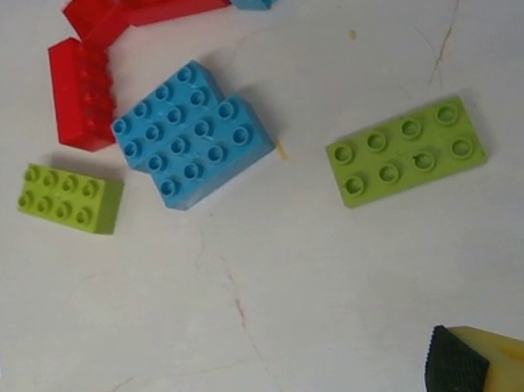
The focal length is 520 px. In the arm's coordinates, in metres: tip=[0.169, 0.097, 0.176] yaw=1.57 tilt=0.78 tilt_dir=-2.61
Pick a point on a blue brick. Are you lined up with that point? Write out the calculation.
Blue brick: at (188, 134)
Where the gripper would land if lowered straight down: (373, 295)
Error right in the picture ≈ -0.087 m
Error up in the picture ≈ 0.081 m
Picture right, in the arm's axes = (cos(yaw), sin(yaw)) = (cos(1.57), sin(1.57)) = (0.001, 1.000)
Picture up, in the arm's axes = (-sin(yaw), cos(yaw)) = (-1.000, 0.001)
Move = error right * picture right + error up * picture up = -0.087 * (0.001, 1.000) + 0.081 * (-1.000, 0.001) = (-0.081, -0.087) m
Target = tip + move = (0.169, 0.097) + (-0.081, -0.087) = (0.088, 0.010) m
Distance to move = sqrt((-0.081)^2 + (-0.087)^2) = 0.119 m
Lined up (within 0.02 m)? 0.119 >= 0.02, so no
